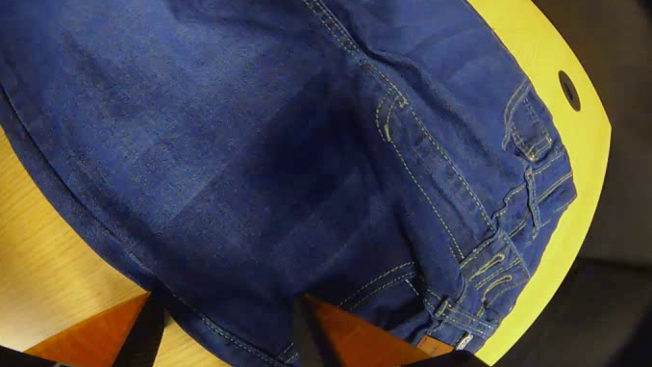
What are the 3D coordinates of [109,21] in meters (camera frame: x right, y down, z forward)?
(-0.100, -0.095, 0.106)

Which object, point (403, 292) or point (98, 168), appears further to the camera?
point (403, 292)

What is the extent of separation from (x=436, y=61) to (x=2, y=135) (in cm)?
25.1

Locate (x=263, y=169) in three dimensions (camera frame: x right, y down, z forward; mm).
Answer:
(-26, -7, 128)

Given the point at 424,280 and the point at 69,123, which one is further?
the point at 424,280

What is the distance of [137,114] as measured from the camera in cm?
11.0

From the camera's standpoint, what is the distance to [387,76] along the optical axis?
0.150 m

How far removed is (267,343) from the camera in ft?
0.399

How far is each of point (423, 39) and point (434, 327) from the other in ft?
0.602

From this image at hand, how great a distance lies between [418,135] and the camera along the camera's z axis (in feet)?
0.486

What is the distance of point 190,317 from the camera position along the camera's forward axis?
0.112 m

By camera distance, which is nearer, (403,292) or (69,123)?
(69,123)

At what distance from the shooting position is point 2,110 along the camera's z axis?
8.4 centimetres

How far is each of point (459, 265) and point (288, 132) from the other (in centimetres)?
11.7

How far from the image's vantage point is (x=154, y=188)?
111mm

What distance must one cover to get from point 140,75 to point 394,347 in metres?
0.163

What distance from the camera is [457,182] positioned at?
0.151 m

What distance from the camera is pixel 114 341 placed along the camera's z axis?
72 mm

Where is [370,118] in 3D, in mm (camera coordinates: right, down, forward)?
(23, -34, 145)

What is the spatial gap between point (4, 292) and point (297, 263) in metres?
0.153

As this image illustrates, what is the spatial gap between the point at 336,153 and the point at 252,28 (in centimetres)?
8.0
